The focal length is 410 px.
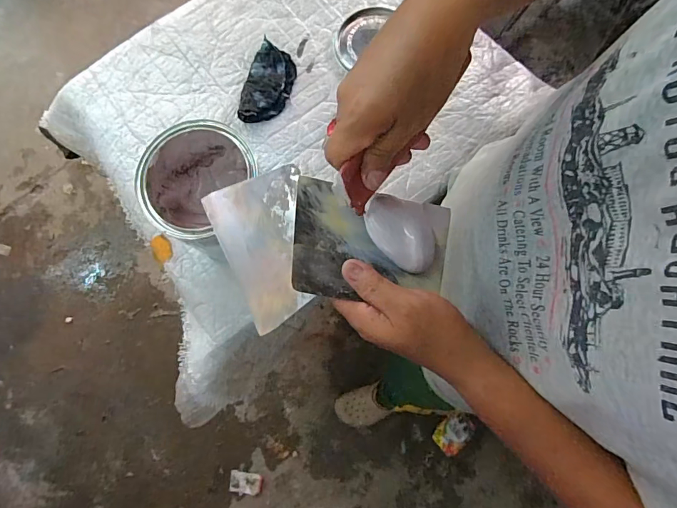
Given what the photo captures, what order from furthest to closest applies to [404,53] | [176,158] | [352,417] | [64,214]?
1. [64,214]
2. [352,417]
3. [176,158]
4. [404,53]

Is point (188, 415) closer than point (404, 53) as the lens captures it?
No

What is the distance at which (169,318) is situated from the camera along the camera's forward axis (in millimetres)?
1454

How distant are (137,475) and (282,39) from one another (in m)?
1.40

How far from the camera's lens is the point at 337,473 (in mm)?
1377

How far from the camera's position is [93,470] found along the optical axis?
1.37 meters

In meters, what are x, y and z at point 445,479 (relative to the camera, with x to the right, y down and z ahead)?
(0.341, 0.724, 1.356)

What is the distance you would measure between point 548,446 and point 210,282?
558mm

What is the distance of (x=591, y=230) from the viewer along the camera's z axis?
0.956 ft

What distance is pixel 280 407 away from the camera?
139.9 cm

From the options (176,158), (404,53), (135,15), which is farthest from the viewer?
(135,15)

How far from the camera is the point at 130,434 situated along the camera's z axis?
139.5 centimetres

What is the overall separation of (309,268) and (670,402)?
233mm

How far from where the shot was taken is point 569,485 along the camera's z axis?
1.084 ft

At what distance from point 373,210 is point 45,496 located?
5.506 ft

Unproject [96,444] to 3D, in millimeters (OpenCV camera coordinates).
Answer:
(-841, 661, 1396)

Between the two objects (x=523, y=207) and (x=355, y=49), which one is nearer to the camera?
(x=523, y=207)

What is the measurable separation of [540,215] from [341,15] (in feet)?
2.22

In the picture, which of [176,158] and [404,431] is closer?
[176,158]

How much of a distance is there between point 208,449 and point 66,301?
0.75m

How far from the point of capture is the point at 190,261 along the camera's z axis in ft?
2.38

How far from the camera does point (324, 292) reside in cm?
33.1

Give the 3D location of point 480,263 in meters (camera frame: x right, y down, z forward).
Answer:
(0.127, 0.009, 0.380)
